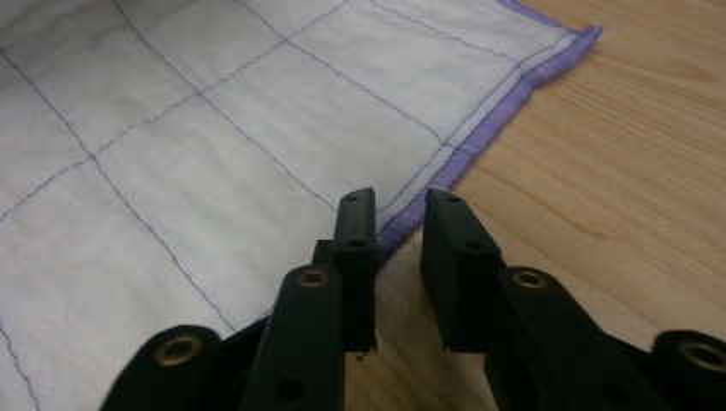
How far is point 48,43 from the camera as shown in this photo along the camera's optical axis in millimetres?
169

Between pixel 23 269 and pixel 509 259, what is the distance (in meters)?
0.15

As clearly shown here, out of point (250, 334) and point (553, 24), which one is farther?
point (553, 24)

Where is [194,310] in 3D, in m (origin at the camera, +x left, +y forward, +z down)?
(0.048, 0.106, 0.030)

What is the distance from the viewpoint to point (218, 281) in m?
0.11

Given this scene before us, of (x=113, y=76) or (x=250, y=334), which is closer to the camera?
(x=250, y=334)

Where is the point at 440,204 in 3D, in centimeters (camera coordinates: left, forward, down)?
(-1.9, 8.7, 0.0)

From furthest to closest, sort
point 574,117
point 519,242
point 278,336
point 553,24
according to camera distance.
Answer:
point 553,24, point 574,117, point 519,242, point 278,336

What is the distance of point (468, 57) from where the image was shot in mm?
155

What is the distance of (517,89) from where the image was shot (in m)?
0.14

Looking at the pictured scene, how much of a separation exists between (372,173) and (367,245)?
2.18 inches

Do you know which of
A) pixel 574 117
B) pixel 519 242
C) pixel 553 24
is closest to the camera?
pixel 519 242

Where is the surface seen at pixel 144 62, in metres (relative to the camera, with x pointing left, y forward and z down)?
(0.094, 0.161, -0.063)

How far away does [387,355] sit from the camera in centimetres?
10.0

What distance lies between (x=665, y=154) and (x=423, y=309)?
10.3cm

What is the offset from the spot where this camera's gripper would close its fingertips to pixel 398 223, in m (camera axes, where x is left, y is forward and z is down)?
(-0.003, 0.006, -0.003)

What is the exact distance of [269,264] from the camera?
11.3 cm

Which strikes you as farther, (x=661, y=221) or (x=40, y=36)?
(x=40, y=36)

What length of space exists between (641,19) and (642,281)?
128 millimetres

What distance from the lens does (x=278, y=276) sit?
0.363 feet

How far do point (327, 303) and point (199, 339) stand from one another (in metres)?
0.02

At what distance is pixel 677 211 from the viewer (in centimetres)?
11.8

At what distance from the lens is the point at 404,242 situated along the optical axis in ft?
0.38

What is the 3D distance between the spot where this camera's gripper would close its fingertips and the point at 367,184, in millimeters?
22

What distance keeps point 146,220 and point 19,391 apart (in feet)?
0.18

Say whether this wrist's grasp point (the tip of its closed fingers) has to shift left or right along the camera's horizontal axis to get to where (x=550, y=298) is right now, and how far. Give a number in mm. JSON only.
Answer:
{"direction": "right", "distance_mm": 22}

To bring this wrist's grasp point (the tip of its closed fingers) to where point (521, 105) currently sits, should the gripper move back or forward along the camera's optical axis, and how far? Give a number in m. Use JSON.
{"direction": "forward", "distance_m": 0.029}
